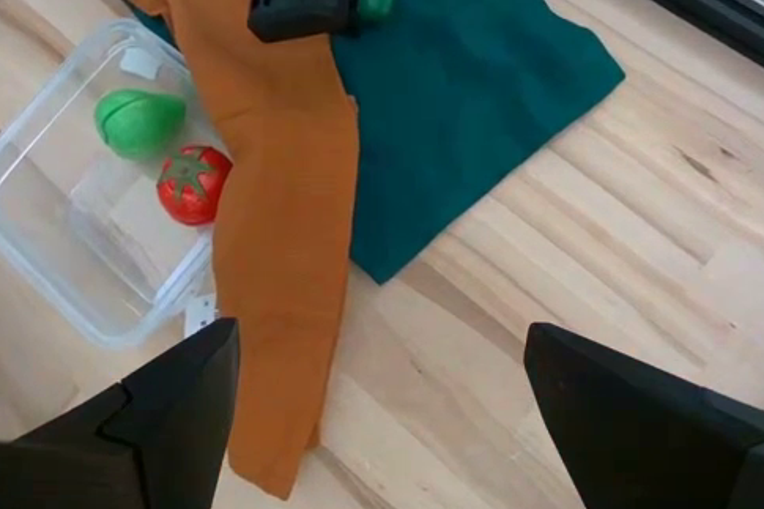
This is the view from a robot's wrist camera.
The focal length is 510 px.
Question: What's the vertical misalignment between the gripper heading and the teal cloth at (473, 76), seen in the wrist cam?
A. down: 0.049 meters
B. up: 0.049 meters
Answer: B

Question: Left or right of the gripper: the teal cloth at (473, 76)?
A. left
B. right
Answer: B

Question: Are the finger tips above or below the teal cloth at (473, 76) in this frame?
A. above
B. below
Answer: B

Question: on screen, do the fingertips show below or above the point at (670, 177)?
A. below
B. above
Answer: A

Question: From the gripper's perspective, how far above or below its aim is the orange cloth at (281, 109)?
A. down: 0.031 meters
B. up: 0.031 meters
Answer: B

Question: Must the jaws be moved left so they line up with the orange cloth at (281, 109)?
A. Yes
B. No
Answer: A

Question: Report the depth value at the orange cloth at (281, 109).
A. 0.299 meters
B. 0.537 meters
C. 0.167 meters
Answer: A

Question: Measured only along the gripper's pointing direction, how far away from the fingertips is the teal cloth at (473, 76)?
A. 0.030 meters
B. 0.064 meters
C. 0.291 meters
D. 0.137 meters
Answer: C

